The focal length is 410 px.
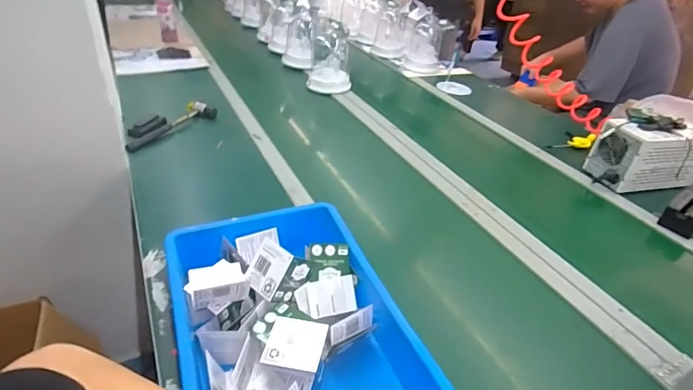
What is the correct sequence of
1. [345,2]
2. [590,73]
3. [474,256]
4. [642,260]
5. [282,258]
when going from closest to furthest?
[282,258], [642,260], [474,256], [590,73], [345,2]

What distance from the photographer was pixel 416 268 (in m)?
1.486

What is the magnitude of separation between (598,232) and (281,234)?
860 mm

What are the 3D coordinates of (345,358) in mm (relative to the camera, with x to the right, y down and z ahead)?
(-2, 234, 586)

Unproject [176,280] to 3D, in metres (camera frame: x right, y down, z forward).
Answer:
(-0.236, 0.118, 0.571)

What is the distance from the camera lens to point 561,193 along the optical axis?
114.5cm

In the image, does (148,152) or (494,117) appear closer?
(148,152)

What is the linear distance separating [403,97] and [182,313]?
4.942ft

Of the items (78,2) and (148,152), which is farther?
(148,152)

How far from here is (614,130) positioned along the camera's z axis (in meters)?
0.982

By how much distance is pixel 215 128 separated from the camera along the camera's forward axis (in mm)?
1123

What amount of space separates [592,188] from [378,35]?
1161mm

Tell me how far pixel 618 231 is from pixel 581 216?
0.103 meters

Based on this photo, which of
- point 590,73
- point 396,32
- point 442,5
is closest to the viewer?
point 590,73

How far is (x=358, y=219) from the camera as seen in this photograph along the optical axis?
1.543 meters

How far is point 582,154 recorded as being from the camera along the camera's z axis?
1160 mm

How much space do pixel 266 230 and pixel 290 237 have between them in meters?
0.042

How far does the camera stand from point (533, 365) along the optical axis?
1.128 metres

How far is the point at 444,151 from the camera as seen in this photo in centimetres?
177.1

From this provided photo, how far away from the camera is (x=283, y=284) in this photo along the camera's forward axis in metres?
0.560

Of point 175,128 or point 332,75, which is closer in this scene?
point 175,128

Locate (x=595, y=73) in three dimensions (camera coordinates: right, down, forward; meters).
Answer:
(0.949, -0.461, 1.546)

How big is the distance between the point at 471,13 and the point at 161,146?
81.15 inches
